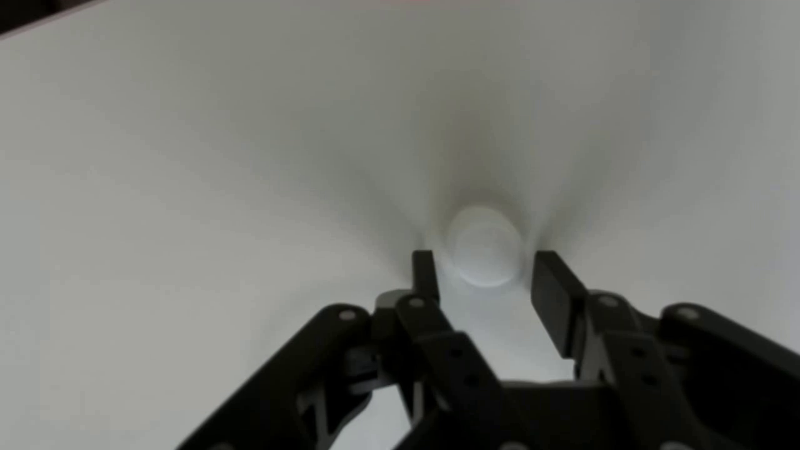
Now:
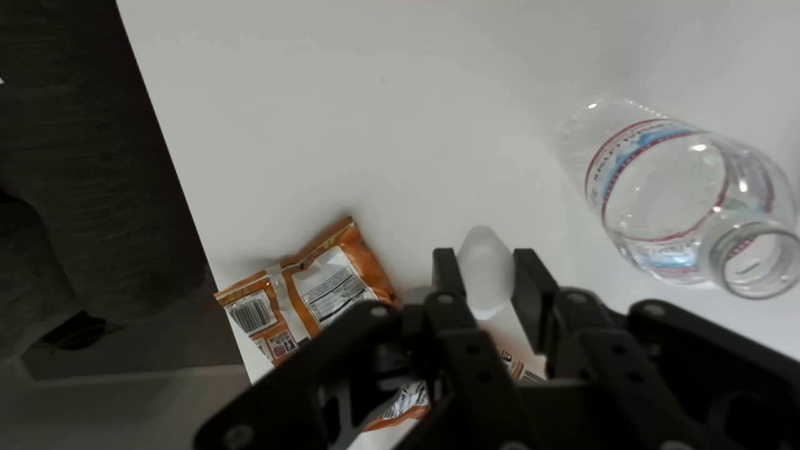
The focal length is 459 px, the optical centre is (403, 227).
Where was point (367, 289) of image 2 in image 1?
out of view
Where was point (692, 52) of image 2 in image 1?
out of view
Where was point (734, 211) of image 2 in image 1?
out of view
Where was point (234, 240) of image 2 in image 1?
out of view
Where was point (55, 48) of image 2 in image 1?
out of view
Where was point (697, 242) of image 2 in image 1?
out of view
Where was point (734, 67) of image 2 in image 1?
out of view
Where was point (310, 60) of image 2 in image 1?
[193, 359]
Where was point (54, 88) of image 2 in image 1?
out of view
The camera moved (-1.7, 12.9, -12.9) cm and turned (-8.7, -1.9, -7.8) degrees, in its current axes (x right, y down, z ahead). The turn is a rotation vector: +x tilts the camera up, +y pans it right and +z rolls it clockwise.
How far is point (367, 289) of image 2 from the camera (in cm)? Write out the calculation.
Same point in image 1: out of view, so can't triangulate
Depth ≈ 34.9 cm
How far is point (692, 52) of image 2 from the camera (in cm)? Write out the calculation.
Same point in image 1: out of view, so can't triangulate
Depth ≈ 28.8 cm
